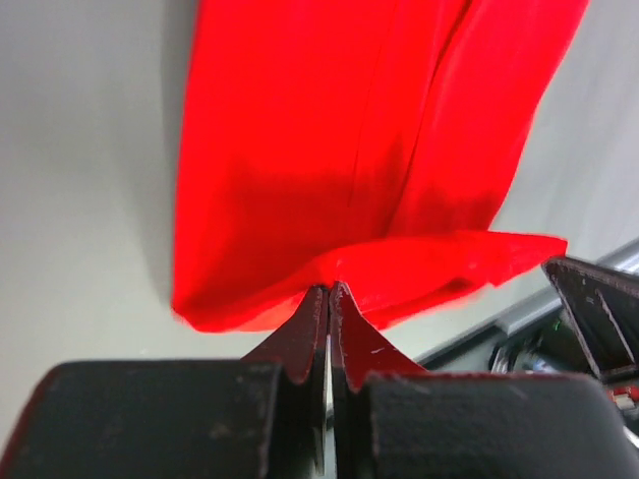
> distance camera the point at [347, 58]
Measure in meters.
0.183
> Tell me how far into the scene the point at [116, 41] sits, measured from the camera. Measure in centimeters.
14.4
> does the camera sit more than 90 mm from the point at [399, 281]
yes
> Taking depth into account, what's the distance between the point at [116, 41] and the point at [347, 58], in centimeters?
9.6
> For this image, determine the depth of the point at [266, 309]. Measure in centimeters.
20.7
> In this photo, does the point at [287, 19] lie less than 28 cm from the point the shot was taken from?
yes
